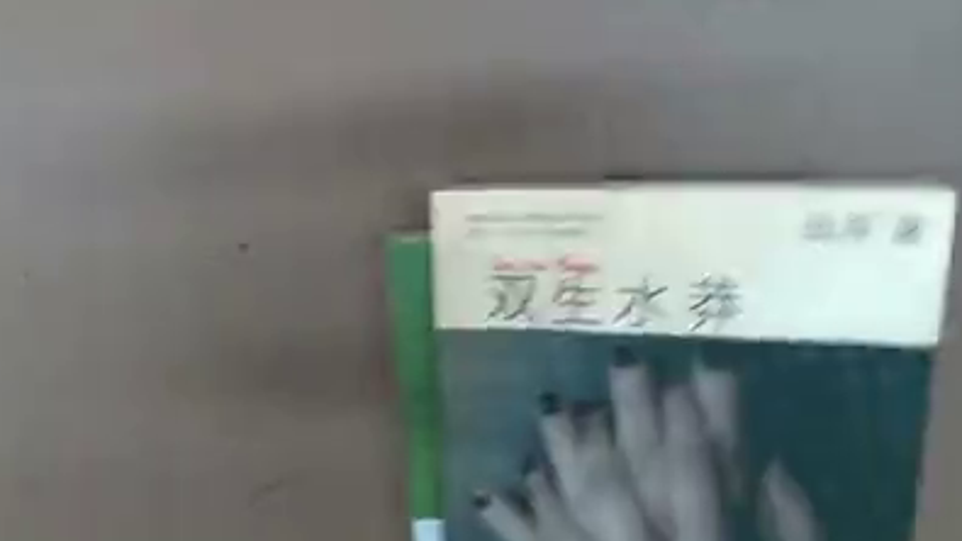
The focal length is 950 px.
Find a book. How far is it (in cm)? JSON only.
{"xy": [680, 371], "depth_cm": 32.9}
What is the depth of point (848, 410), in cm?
31.6
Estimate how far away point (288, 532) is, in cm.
44.3
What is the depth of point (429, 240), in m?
0.348
